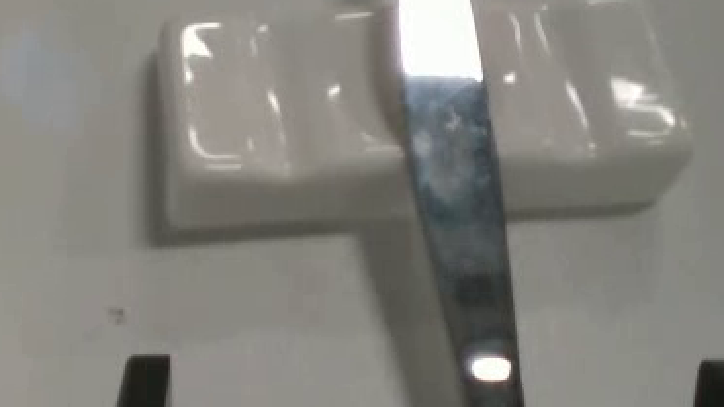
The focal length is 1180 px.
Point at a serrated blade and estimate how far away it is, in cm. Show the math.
Pixel: (454, 173)
Edges: (417, 209), (502, 196)
Size in pixels = √((502 - 417)² + (209 - 196)²) = 86 px
True size ≈ 1.5 cm
Depth = focal length × true size / size in pixels = 1180 × 1.5 / 86 = 20.6 cm
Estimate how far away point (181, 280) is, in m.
0.224
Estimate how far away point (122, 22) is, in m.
0.243
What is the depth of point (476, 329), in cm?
21.1
